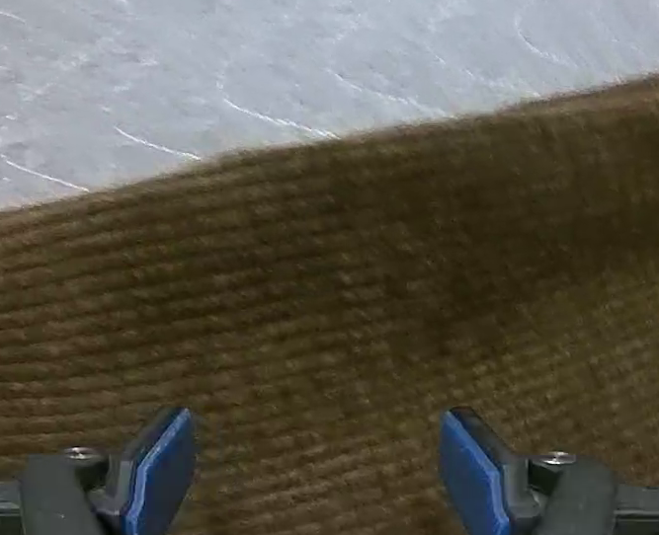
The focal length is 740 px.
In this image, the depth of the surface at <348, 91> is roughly 32 cm.
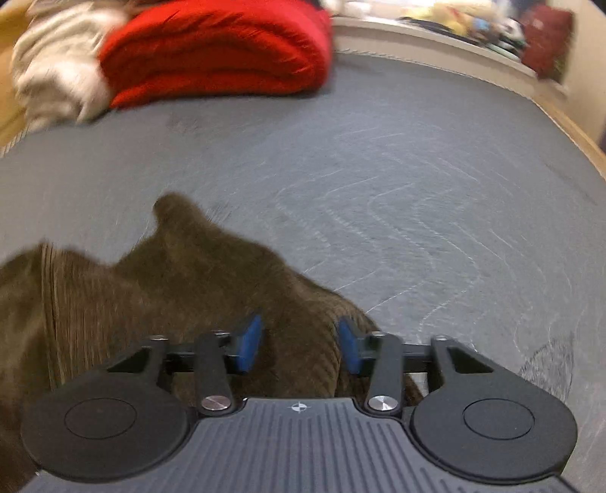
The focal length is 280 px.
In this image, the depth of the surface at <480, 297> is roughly 21 cm.
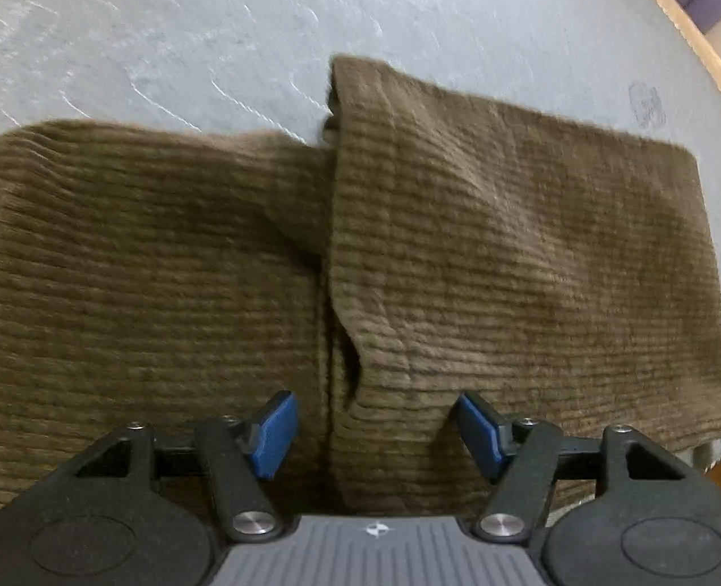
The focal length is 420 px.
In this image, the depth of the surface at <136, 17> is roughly 22 cm.
